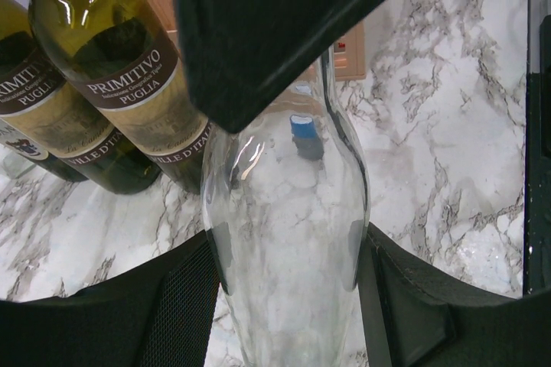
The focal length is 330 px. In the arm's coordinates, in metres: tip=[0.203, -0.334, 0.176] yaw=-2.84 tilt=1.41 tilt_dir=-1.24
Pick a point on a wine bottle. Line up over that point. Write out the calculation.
Wine bottle: at (27, 95)
Going straight down, the gripper lands at: (328, 303)
Error right in the picture ≈ -0.196 m
Error up in the picture ≈ 0.120 m
Picture right, in the arm's axes = (cos(yaw), sin(yaw)) = (cos(-2.84), sin(-2.84)) = (-0.955, -0.297)
Picture up, in the arm's axes = (-sin(yaw), cos(yaw)) = (0.297, -0.955)
Move = error right × picture right + error up × picture up = -0.196 × (-0.955, -0.297) + 0.120 × (0.297, -0.955) = (0.223, -0.056) m
Goal = tip + move = (0.203, -0.334) + (0.223, -0.056) = (0.426, -0.390) m
Length of the move = √(0.223² + (-0.056)²) = 0.230 m
Lined up before the move (within 0.02 m)? 0.230 ≥ 0.02, so no
